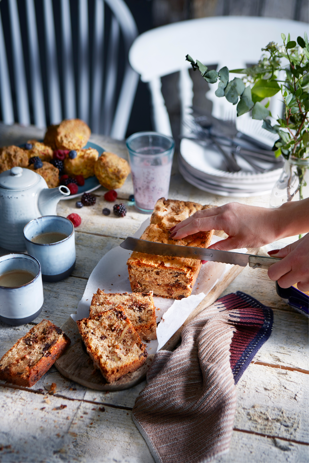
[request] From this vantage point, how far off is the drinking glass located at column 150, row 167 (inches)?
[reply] 37.0 in
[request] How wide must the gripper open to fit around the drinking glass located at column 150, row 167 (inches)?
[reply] 2.7 in
